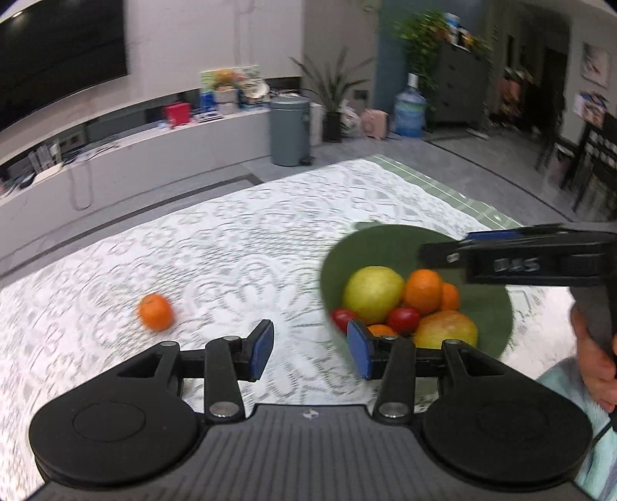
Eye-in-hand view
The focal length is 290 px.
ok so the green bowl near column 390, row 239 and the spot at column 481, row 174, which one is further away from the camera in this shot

Comparing the green bowl near column 390, row 239 with the spot at column 481, row 174, the object at greater depth is the spot at column 481, row 174.

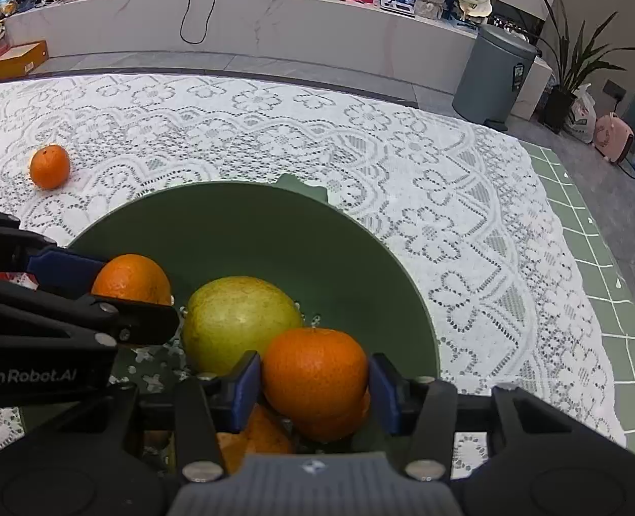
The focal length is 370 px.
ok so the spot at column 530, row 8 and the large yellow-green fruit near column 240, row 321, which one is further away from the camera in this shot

Comparing the spot at column 530, row 8 with the large yellow-green fruit near column 240, row 321, the object at greater depth is the spot at column 530, row 8.

